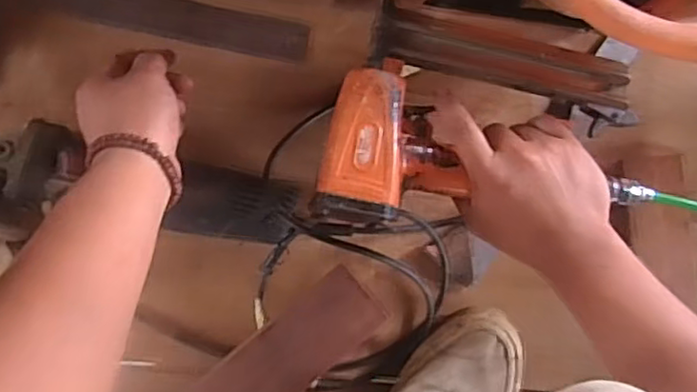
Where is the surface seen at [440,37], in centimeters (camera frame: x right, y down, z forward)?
(7.2, -12.4, 48.9)

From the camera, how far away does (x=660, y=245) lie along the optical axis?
620mm

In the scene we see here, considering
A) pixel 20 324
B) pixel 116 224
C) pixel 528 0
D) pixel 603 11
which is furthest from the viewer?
pixel 528 0

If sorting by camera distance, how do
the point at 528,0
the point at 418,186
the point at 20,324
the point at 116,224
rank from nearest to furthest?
the point at 20,324 < the point at 116,224 < the point at 418,186 < the point at 528,0

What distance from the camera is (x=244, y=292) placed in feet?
1.921

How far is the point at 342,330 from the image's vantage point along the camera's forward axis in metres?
0.566

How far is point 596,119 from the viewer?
0.496 m

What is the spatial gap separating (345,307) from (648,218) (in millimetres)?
304

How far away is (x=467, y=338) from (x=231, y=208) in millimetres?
233

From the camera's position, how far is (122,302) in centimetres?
36.6

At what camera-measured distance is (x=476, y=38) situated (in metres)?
0.498

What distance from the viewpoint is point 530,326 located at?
0.620m

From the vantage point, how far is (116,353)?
0.350m

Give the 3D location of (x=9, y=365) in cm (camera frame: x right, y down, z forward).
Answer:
(-14.6, 7.2, 29.1)

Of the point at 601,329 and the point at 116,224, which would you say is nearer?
the point at 116,224

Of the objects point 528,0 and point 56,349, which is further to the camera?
point 528,0

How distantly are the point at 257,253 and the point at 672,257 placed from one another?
1.313 feet

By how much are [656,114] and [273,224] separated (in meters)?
0.394

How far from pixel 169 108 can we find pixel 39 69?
0.179 metres

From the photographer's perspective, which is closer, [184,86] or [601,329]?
[601,329]

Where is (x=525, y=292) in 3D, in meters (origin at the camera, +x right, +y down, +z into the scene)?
(0.169, 0.090, 0.620)

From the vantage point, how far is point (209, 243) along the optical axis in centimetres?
57.9

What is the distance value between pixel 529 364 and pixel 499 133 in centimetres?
26.0
